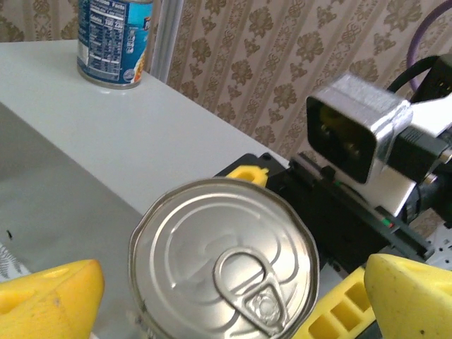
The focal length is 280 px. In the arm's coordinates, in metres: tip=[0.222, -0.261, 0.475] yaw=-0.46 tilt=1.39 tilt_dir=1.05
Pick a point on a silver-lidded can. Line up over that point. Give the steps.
Silver-lidded can: pixel (223, 259)
Where the gripper would land: (224, 286)
Error right in the picture ≈ -0.001 m
Error up in the picture ≈ 0.009 m
Picture right, in the arm's axes = (cos(yaw), sin(yaw)) = (cos(-0.46), sin(-0.46)) = (0.896, -0.444)
Picture up, in the arm's axes = (-sin(yaw), cos(yaw)) = (0.444, 0.896)
Move = error right × picture right + error up × picture up = -0.001 × (0.896, -0.444) + 0.009 × (0.444, 0.896) = (0.003, 0.009) m
New position = tip + move = (0.222, -0.261) + (0.003, 0.009) = (0.225, -0.252) m
Length of the move = √(0.003² + 0.009²) = 0.009 m
Already lined up (within 0.02 m)? 0.009 < 0.02, so yes
